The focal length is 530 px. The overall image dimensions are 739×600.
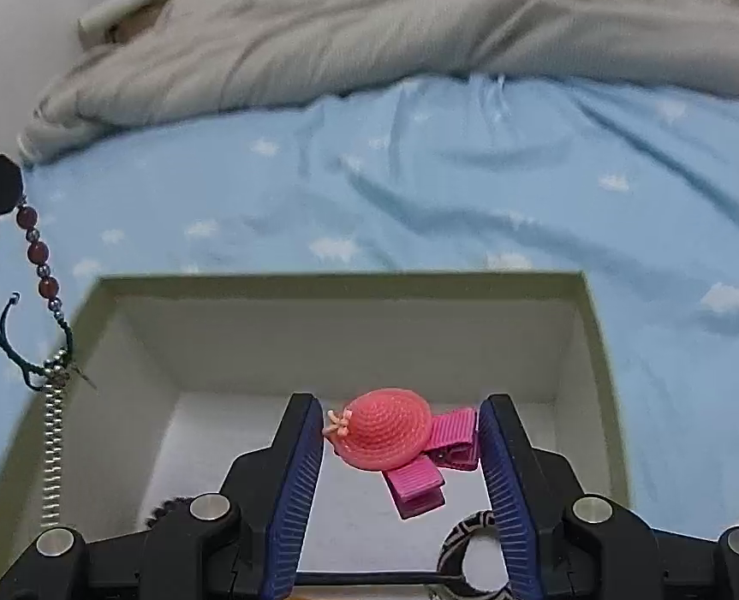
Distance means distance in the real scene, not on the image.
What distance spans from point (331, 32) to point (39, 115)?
0.42m

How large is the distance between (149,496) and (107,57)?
2.145ft

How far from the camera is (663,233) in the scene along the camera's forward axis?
0.34 meters

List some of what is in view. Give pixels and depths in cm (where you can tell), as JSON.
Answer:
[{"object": "ring", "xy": [476, 550]}, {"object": "box", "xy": [596, 353], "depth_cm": 18.2}, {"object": "pink clip", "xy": [399, 443], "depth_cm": 11.3}, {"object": "silver chain", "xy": [54, 456]}]

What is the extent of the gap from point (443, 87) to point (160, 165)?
326 mm

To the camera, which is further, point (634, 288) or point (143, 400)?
point (634, 288)

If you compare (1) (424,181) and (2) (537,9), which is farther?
(2) (537,9)

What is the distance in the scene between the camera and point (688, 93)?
464 mm

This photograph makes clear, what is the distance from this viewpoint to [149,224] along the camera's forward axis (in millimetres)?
469

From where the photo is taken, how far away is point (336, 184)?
44.9 cm

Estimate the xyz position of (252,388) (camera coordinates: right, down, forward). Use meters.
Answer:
(-0.070, 0.053, 0.305)

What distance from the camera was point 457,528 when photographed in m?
0.24

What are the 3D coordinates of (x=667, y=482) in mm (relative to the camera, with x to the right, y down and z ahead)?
(152, 96, 229)

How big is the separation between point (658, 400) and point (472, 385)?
110 mm

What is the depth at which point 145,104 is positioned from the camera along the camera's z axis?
59.5 centimetres

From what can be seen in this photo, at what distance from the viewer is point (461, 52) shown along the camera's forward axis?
532mm

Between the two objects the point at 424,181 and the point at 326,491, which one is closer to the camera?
the point at 326,491

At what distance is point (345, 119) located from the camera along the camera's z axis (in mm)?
526
